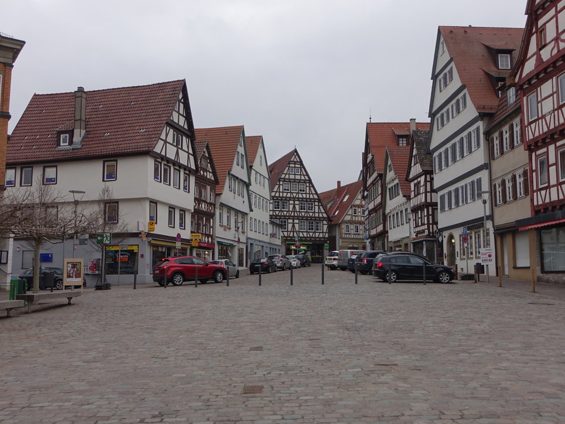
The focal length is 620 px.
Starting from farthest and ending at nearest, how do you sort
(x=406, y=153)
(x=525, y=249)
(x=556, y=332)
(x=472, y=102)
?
(x=406, y=153) → (x=472, y=102) → (x=525, y=249) → (x=556, y=332)

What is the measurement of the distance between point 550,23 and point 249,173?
41.5 m

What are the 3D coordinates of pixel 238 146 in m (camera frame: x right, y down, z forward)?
(-4.28, -6.37, 60.09)

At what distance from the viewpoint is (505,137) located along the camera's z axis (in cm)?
3491

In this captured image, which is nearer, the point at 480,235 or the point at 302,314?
the point at 302,314

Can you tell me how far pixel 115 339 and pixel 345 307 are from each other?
7354 millimetres

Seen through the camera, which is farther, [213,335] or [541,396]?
[213,335]

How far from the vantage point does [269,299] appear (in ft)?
66.4

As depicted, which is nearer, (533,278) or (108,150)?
(533,278)

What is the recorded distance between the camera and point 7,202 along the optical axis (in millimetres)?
25800

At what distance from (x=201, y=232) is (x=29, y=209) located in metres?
29.5

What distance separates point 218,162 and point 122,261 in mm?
19630

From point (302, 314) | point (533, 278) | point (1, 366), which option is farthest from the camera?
point (533, 278)

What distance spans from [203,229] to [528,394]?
45998 millimetres

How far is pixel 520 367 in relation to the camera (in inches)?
326

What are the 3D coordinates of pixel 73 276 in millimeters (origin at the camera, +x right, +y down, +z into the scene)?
(-8123, 2513, 24197)

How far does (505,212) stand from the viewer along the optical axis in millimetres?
34863

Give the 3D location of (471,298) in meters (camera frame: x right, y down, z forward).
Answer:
(6.27, 2.87, 20.44)

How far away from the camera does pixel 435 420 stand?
18.8ft

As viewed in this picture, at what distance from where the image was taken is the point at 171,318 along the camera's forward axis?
49.2 feet

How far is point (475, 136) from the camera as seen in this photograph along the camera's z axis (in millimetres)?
39107

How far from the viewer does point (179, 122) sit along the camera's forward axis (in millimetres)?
45103

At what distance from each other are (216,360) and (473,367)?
3599 mm
